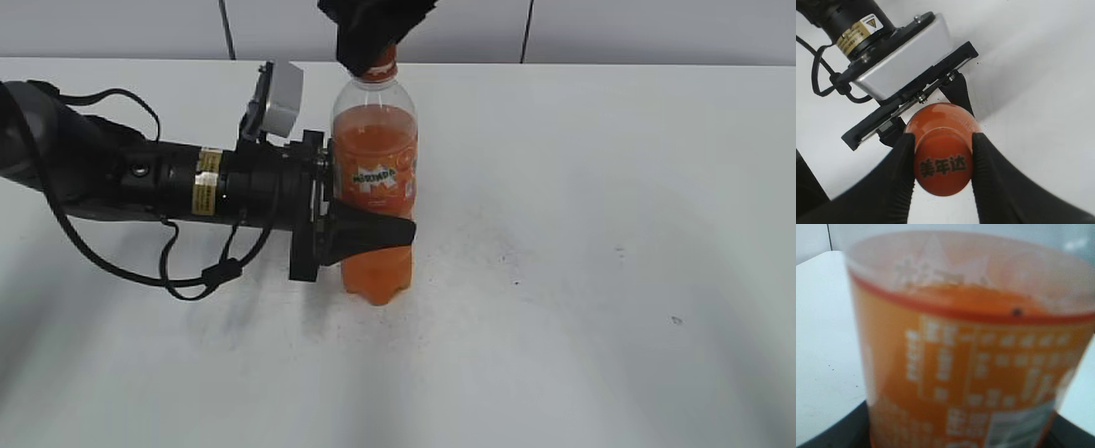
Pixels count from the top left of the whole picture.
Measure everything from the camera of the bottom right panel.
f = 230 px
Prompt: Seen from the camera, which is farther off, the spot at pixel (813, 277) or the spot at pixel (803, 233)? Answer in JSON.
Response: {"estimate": "spot at pixel (803, 233)"}

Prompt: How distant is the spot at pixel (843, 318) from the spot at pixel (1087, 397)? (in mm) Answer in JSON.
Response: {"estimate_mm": 312}

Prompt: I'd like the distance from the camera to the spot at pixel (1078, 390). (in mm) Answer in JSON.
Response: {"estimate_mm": 240}

